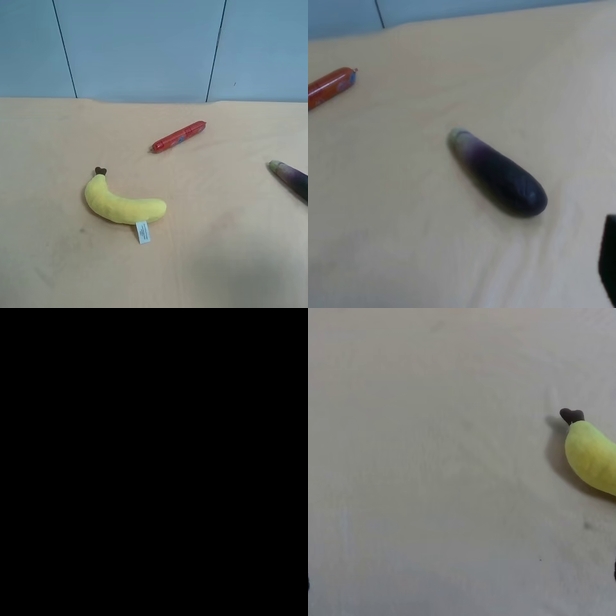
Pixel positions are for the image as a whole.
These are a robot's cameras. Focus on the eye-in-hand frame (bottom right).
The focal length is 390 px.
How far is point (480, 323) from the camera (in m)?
0.58
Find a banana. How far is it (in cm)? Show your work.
Location: (608, 462)
Opposite edges: (588, 484), (615, 444)
Size in the image = √((615 - 588)² + (484 - 444)²) = 48 px
Actual size ≈ 5.0 cm
Depth = focal length × actual size / size in the image = 390 × 5.0 / 48 = 40.6 cm
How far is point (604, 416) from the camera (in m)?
0.49
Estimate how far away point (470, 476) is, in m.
0.43
